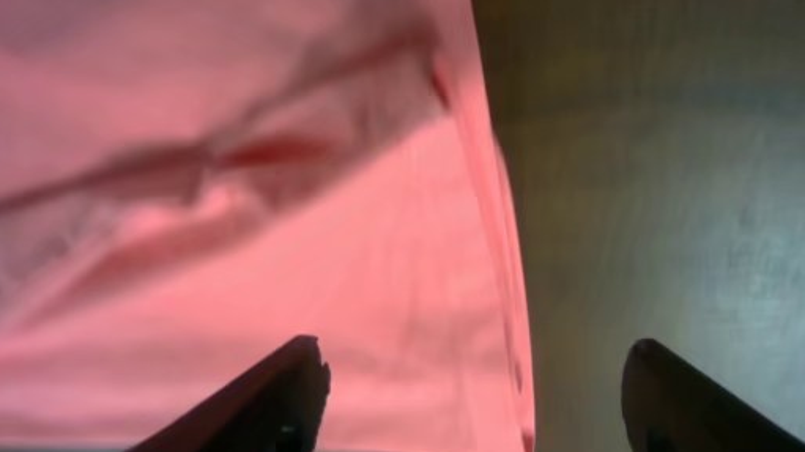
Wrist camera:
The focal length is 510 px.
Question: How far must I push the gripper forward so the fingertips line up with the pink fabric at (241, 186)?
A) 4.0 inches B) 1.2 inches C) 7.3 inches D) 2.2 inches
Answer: A

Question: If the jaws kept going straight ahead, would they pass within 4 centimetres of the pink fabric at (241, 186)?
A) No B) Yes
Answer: A

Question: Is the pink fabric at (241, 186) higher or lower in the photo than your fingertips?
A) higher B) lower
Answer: A

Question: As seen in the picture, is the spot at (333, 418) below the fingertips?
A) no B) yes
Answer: B

